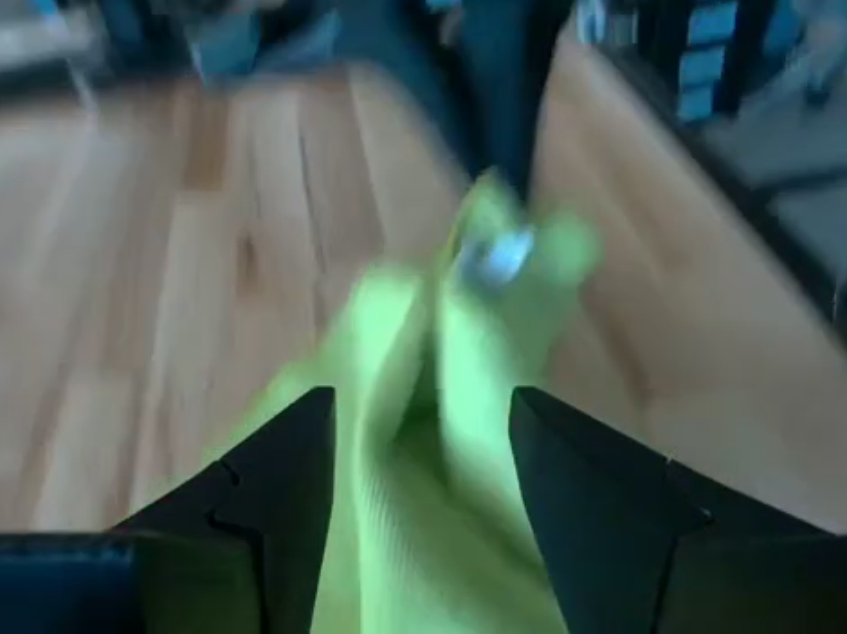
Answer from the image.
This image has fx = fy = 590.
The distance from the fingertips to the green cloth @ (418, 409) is 11.1 cm.
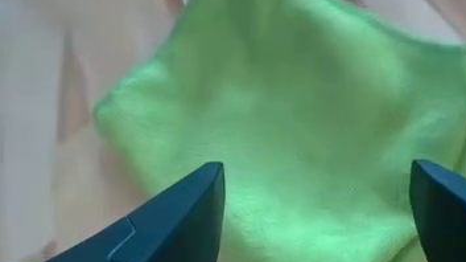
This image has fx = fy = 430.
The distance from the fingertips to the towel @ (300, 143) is 11.2 cm.
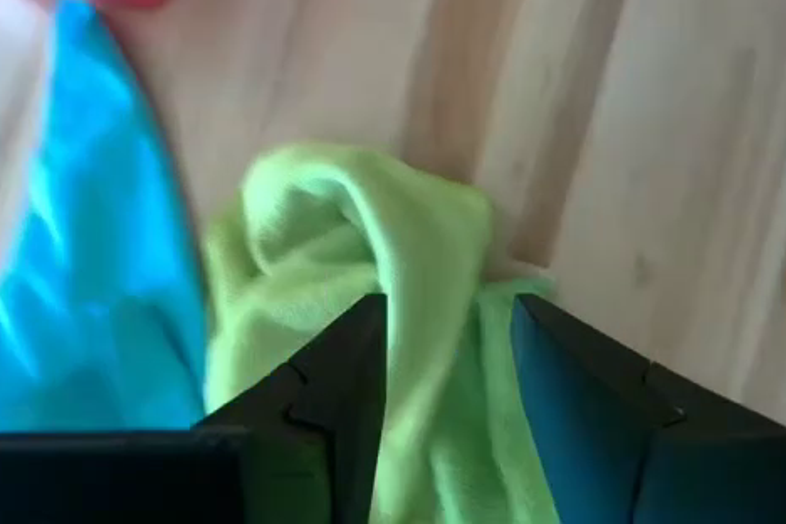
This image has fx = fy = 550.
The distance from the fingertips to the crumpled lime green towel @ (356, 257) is 13.2 cm.
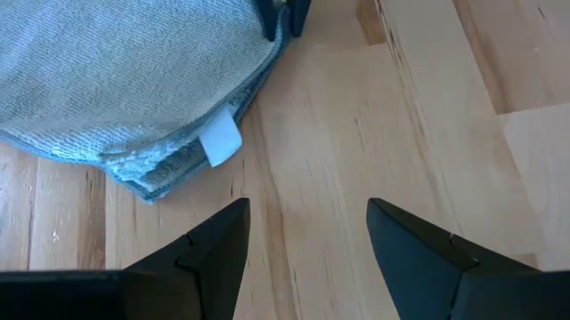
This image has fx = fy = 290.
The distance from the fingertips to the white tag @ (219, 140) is 6.6 cm.
